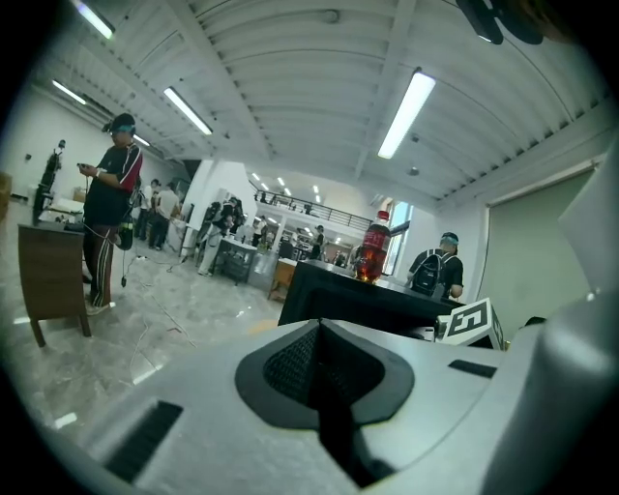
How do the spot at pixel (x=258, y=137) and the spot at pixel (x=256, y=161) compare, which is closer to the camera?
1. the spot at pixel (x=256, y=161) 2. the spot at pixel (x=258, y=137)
2. the spot at pixel (x=258, y=137)

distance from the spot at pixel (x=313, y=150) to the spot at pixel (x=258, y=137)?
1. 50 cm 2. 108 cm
2. 108 cm

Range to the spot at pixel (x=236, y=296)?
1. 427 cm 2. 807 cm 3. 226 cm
3. 226 cm

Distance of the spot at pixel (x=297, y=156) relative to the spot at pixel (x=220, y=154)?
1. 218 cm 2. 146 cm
1. 218 cm

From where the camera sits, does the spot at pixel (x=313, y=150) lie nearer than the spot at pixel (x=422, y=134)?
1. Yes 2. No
2. No

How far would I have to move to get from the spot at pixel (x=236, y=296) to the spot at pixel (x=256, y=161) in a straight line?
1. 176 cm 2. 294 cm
2. 294 cm

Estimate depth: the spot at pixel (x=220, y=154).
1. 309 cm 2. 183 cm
1. 309 cm

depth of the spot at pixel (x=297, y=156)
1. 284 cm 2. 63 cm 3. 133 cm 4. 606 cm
1. 284 cm

